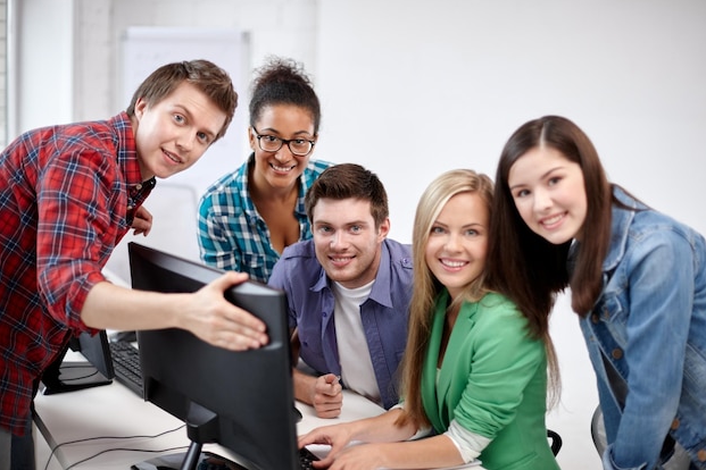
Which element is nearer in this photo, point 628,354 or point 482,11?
point 628,354

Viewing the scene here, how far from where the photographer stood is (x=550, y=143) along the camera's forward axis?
1361mm

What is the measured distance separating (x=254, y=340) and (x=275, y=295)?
0.27 ft

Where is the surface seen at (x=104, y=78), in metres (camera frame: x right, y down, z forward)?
(-1.22, -0.77, 3.65)

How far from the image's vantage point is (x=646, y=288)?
51.0 inches

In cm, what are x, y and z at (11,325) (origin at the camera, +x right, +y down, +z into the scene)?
(-63, 17, 138)

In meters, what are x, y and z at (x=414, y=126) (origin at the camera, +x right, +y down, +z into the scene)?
(0.27, -0.48, 3.31)

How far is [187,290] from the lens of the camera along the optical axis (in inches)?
47.0

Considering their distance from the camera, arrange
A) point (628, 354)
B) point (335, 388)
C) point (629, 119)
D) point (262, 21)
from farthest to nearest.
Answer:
point (262, 21), point (629, 119), point (335, 388), point (628, 354)

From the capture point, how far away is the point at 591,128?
2997 millimetres

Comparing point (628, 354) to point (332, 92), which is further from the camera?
point (332, 92)

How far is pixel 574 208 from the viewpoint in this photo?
1.36 metres

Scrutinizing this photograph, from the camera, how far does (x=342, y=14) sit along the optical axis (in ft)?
11.0

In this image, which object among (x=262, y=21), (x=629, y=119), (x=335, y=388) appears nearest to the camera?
(x=335, y=388)

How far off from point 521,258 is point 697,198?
1.75 metres

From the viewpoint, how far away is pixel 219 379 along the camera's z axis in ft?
3.90

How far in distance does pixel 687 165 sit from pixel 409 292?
161 centimetres

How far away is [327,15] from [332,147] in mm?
593

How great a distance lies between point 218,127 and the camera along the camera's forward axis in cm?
156

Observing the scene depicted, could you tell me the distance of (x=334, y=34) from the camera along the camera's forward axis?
11.1 ft

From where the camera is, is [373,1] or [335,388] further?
[373,1]

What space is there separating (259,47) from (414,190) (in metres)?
1.05

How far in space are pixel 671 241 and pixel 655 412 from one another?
30 cm
